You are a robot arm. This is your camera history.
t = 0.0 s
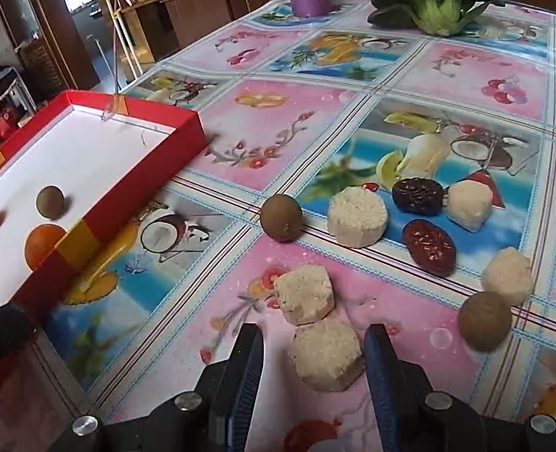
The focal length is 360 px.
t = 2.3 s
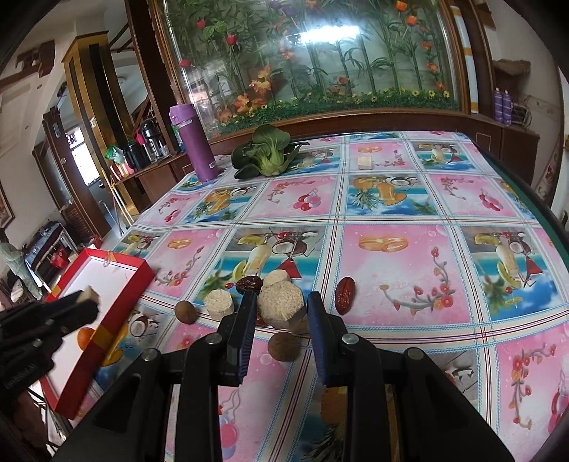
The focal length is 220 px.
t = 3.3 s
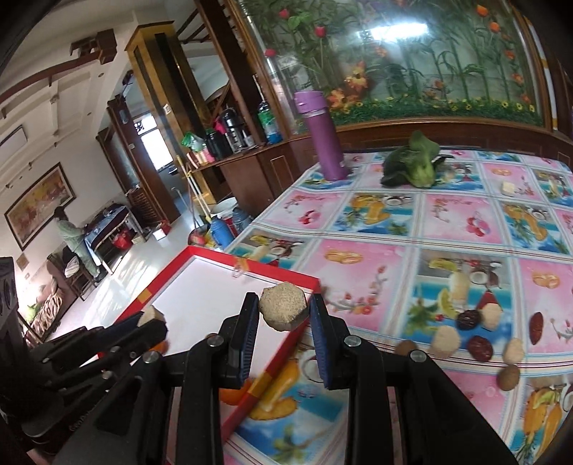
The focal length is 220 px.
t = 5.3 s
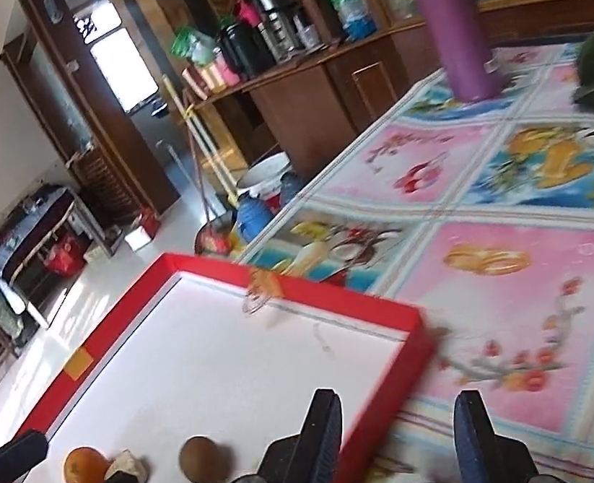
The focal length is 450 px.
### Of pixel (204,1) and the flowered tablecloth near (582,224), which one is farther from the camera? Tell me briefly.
Pixel (204,1) is farther.

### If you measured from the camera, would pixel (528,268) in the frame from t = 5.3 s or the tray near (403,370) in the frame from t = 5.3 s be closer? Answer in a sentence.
The closer one is the tray near (403,370) in the frame from t = 5.3 s.

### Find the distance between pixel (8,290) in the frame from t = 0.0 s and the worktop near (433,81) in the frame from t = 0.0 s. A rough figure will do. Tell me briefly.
Roughly 365 mm in a straight line.

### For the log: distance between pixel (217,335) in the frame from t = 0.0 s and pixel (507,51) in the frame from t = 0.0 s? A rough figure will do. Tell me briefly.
Roughly 381 mm.

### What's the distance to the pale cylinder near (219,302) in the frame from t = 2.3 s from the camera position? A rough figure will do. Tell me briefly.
Roughly 187 mm from the viewpoint.

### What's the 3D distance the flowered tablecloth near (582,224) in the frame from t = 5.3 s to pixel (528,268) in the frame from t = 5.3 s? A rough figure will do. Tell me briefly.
It comes to 46 mm.

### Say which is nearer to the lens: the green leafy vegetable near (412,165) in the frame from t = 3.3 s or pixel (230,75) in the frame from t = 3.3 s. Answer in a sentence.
That's the green leafy vegetable near (412,165) in the frame from t = 3.3 s.

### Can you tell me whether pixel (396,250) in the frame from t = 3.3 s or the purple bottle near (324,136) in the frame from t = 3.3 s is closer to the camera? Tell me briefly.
Looks like pixel (396,250) in the frame from t = 3.3 s.

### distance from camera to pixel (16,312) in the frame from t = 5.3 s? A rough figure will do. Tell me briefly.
Approximately 3142 mm.

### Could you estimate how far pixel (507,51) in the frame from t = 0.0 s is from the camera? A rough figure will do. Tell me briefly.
Its depth is about 287 mm.

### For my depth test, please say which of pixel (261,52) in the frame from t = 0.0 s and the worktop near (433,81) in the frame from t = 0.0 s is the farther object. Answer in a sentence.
Pixel (261,52) in the frame from t = 0.0 s is the farther one.

